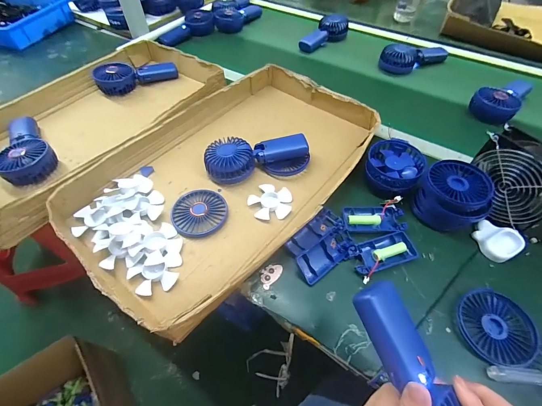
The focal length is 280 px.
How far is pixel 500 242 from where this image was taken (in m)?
0.413

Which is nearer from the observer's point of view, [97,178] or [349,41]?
[97,178]

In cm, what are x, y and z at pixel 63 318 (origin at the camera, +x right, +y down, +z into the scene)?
(-80.1, 44.6, 109.0)

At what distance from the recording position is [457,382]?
0.801 ft

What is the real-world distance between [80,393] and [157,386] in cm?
22.7

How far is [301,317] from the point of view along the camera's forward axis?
365 millimetres

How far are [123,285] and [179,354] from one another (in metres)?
0.745

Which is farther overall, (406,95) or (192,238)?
(406,95)

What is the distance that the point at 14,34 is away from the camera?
78.5cm

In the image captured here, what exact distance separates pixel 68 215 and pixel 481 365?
1.941 feet

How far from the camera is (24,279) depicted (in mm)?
1058

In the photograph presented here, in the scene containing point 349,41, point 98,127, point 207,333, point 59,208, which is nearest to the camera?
point 59,208

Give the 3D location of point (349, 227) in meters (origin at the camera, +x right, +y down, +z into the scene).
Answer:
(0.120, 0.038, 0.434)

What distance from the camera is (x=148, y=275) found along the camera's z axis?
15.30 inches

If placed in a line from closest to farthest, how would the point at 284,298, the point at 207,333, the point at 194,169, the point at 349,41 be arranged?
the point at 284,298
the point at 194,169
the point at 349,41
the point at 207,333

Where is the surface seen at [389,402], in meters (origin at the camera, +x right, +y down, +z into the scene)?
(0.106, 0.179, 0.253)

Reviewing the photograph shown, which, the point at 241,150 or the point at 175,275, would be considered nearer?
the point at 175,275

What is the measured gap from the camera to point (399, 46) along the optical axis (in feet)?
2.303

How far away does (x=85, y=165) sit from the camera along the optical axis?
462 millimetres

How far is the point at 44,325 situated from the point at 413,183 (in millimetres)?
1375

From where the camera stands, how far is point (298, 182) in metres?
0.495

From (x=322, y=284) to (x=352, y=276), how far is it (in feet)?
0.142

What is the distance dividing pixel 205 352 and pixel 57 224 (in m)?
0.789
